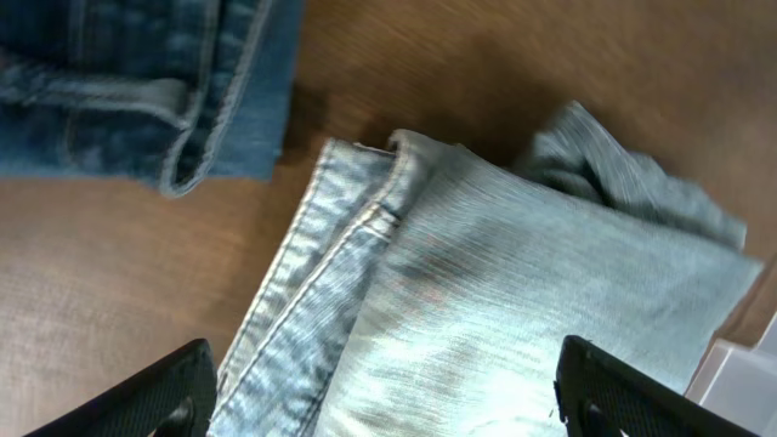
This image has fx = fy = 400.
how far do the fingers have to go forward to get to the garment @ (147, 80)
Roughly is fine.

6 centimeters.

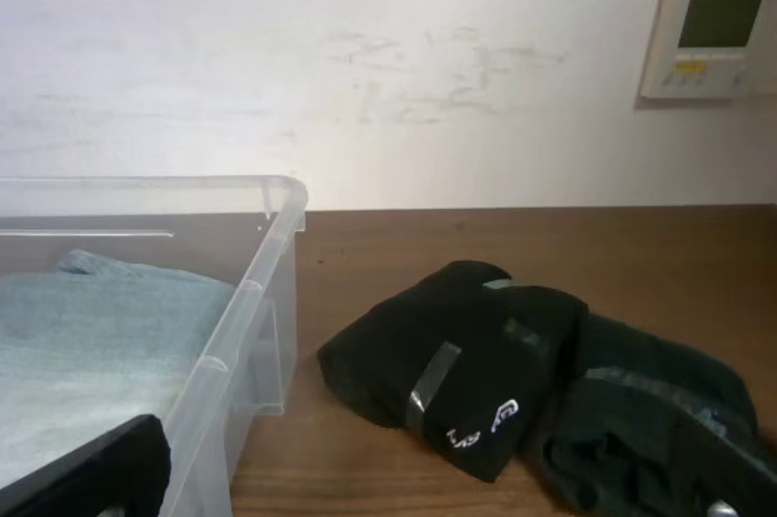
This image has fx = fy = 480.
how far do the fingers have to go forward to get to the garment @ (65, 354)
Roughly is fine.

16 centimeters.

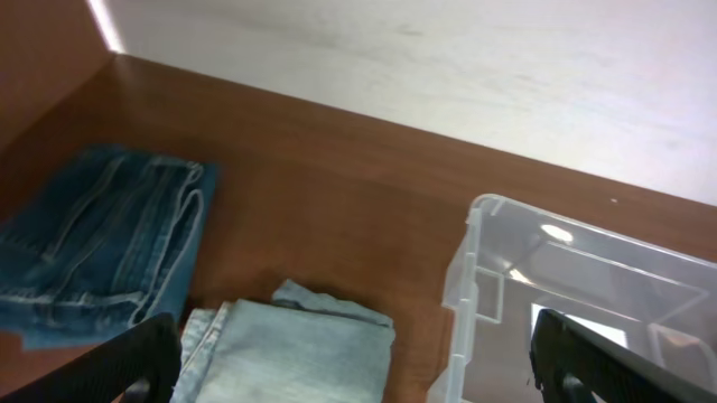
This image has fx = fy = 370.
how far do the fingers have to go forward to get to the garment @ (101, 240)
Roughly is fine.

27 centimeters.

